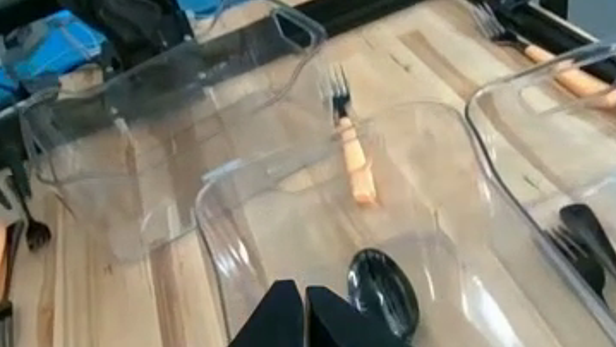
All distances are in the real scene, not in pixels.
Prompt: How far is it from the spot at pixel (405, 318) over to the spot at pixel (434, 325)? Roughly is fine. Say it as you would aloud.
Response: Twenty-three millimetres

Prompt: Need depth of the spot at pixel (295, 165) from the camera. Roughly is fine. Say it as you would aloud.
Response: Five hundred ten millimetres

Prompt: i need the depth for the spot at pixel (493, 304)
Roughly is fine. Say it as you would aloud.
Response: Three hundred sixty-one millimetres

Prompt: The spot at pixel (472, 4) from the spot at pixel (295, 165), distance? Roughly is fine. Say it as you would aloud.
Response: Three hundred millimetres

Prompt: So how far away from us is the spot at pixel (472, 4) in this picture? Roughly is fine. Say it as you would aloud.
Response: Six hundred fifty millimetres

Prompt: Which object lies further away from the lens, the spot at pixel (217, 38) or the spot at pixel (405, 318)?
Response: The spot at pixel (217, 38)

Prompt: How far back from the lens is the spot at pixel (434, 325)? Roughly is fine. Say it as you would aloud.
Response: Three hundred fifty-nine millimetres

Prompt: How far is the spot at pixel (350, 71) from me, looking through this camera? Roughly is fine. Say it as you would aloud.
Response: Six hundred seven millimetres

